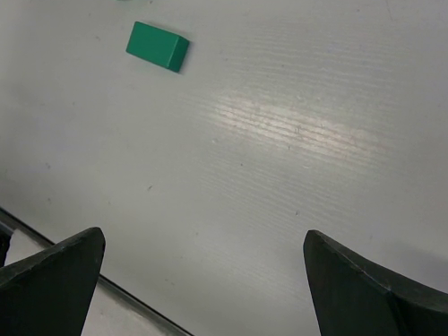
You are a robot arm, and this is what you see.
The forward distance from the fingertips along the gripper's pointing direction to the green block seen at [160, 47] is 22 cm.
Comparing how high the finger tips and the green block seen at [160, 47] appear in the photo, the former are lower.
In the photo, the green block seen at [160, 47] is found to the left of the gripper.
